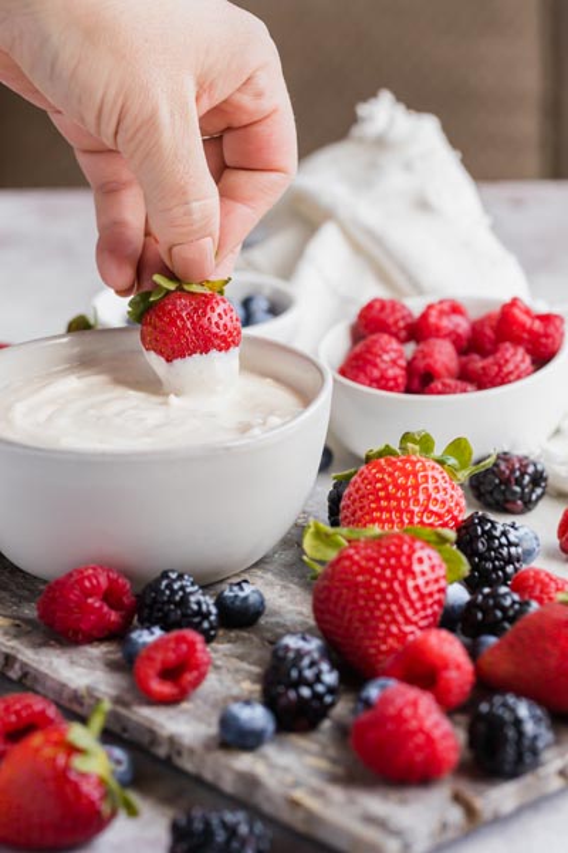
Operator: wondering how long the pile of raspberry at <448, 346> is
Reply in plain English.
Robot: Estimated 86 mm.
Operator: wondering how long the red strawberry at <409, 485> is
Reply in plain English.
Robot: Estimated 53 mm.
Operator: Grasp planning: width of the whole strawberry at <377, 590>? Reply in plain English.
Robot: Best guess: 46 mm.
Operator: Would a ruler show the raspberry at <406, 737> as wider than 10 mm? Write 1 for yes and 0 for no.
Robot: 1
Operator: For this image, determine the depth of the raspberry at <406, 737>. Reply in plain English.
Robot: About 569 mm.
